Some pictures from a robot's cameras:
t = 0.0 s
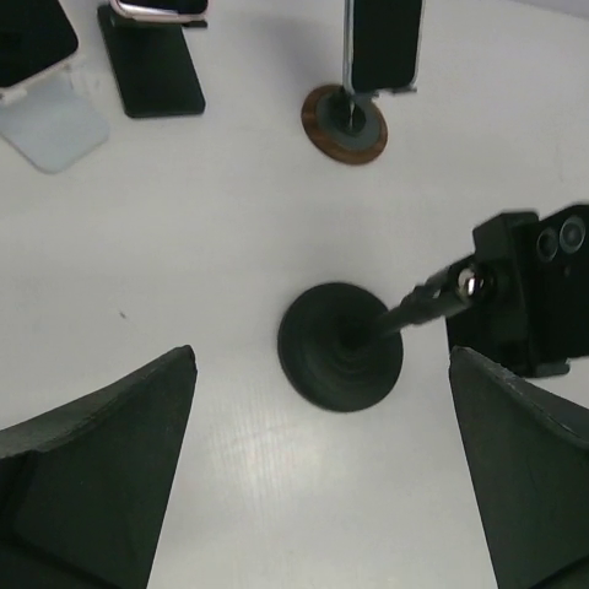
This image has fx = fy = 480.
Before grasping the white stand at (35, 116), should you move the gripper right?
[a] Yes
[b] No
[b] No
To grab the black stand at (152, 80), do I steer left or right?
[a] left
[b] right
[a] left
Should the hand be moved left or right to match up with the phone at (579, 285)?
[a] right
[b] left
[a] right
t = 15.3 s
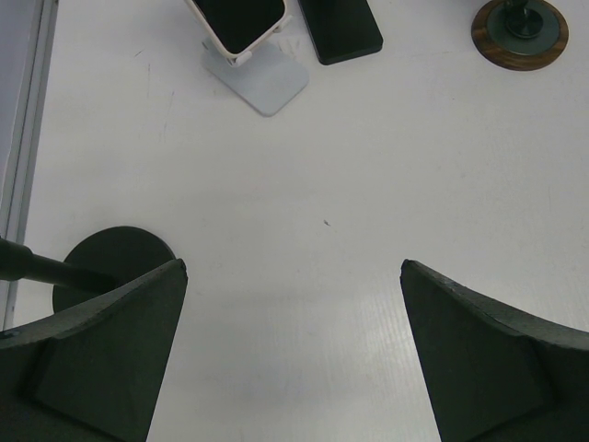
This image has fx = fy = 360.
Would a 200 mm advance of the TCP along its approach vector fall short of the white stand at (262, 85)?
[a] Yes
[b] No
[a] Yes
